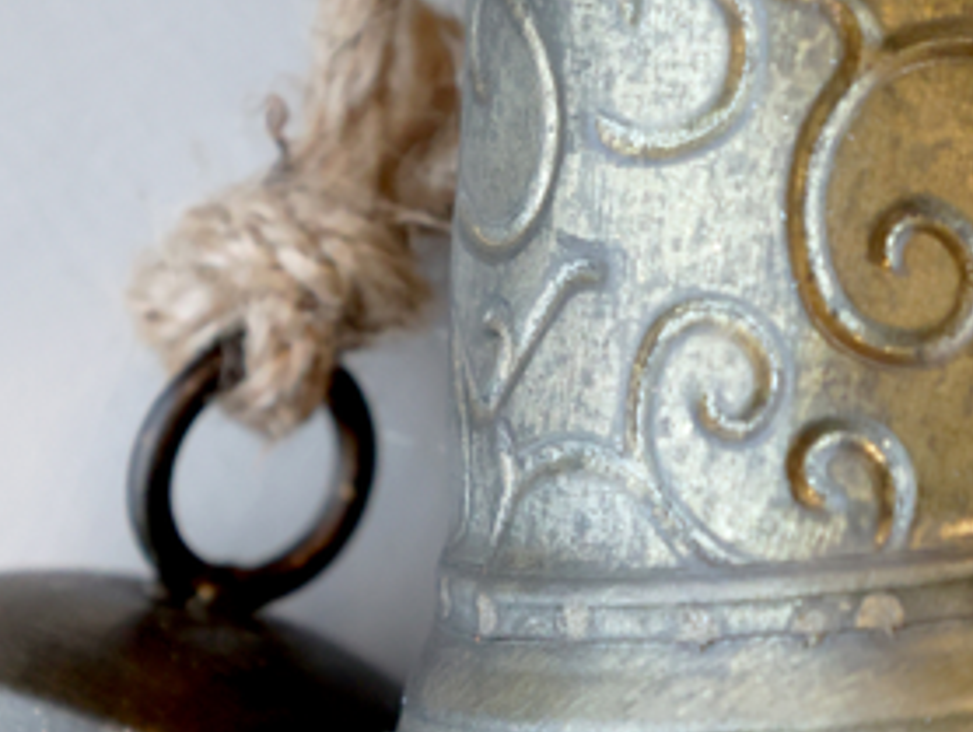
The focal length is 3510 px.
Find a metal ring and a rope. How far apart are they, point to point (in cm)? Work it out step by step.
Metal ring: pixel (166, 460), depth ≈ 34.4 cm
Rope: pixel (358, 103), depth ≈ 34.4 cm
Offset in the image plane ≈ 4.0 cm
Depth offset = 34.4 − 34.4 = 0.0 cm
Distance = √(offset in the image plane² + depth offset²) = √(4.0² + 0.0²) = 4.0 cm
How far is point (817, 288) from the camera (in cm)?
28.3
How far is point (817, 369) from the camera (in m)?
0.282
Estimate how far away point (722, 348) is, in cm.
28.5
